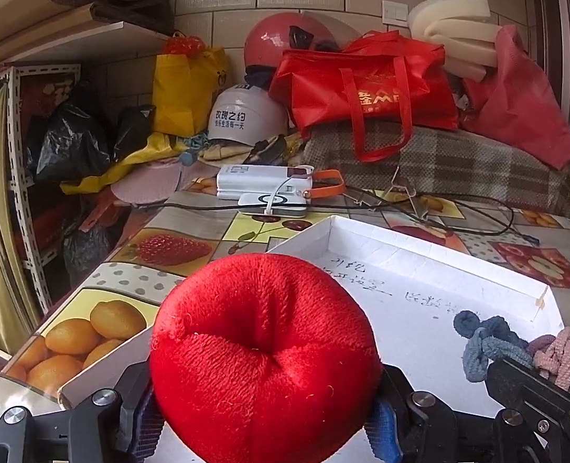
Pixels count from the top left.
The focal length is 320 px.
**Question:** Between the spot at pixel column 483, row 356 and the spot at pixel column 243, row 129, which is further from where the shot was taken? Reply in plain English.
**Answer:** Comparing the spot at pixel column 243, row 129 with the spot at pixel column 483, row 356, the object at greater depth is the spot at pixel column 243, row 129.

**Question:** Between the spot at pixel column 114, row 375 and the spot at pixel column 391, row 446, which is further from where the shot was taken? Reply in plain English.
**Answer:** Comparing the spot at pixel column 391, row 446 with the spot at pixel column 114, row 375, the object at greater depth is the spot at pixel column 114, row 375.

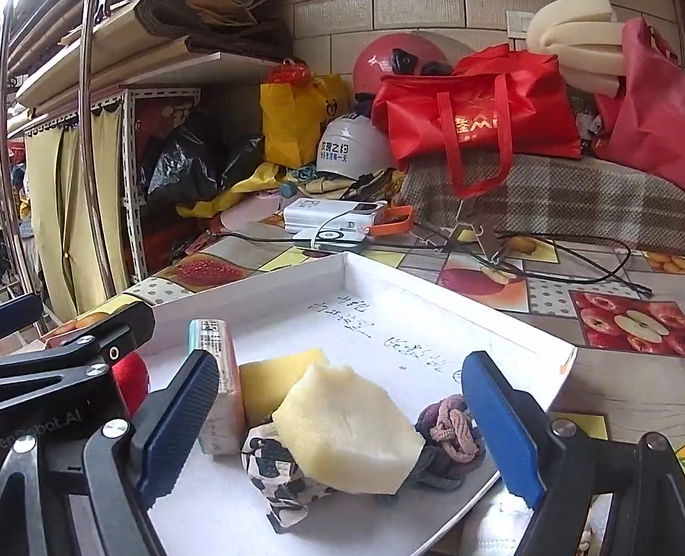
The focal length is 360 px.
**Question:** Between the spot at pixel column 116, row 54 and the spot at pixel column 613, row 331, which is further from where the shot was taken? Reply in plain English.
**Answer:** Comparing the spot at pixel column 613, row 331 with the spot at pixel column 116, row 54, the object at greater depth is the spot at pixel column 116, row 54.

**Question:** Between the spot at pixel column 79, row 244 and the spot at pixel column 295, row 408, which is further from where the shot was taken? Reply in plain English.
**Answer:** Comparing the spot at pixel column 295, row 408 with the spot at pixel column 79, row 244, the object at greater depth is the spot at pixel column 79, row 244.

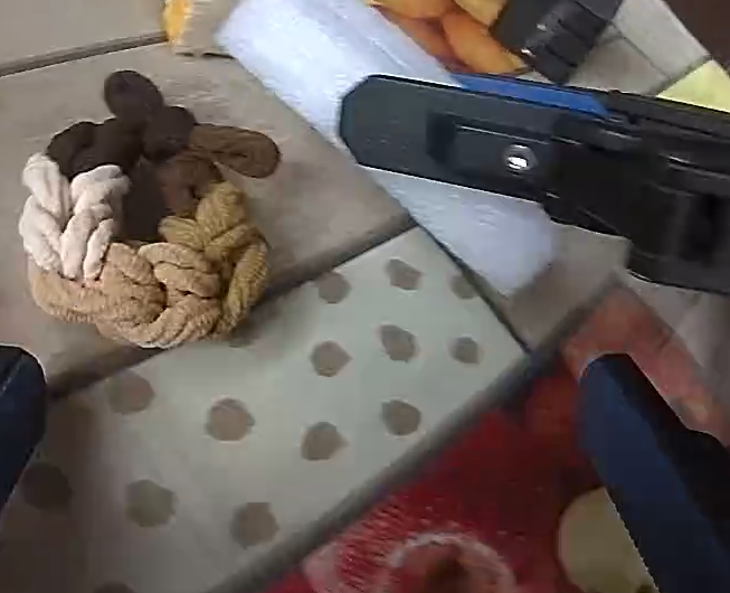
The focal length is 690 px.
**Question:** Between the spot at pixel column 0, row 146 and the spot at pixel column 37, row 401, which is further from where the shot was taken? Reply in plain English.
**Answer:** Comparing the spot at pixel column 37, row 401 with the spot at pixel column 0, row 146, the object at greater depth is the spot at pixel column 0, row 146.

**Question:** Between the spot at pixel column 322, row 52 and the spot at pixel column 654, row 340, which is further from where the shot was taken? Reply in plain English.
**Answer:** Comparing the spot at pixel column 654, row 340 with the spot at pixel column 322, row 52, the object at greater depth is the spot at pixel column 654, row 340.

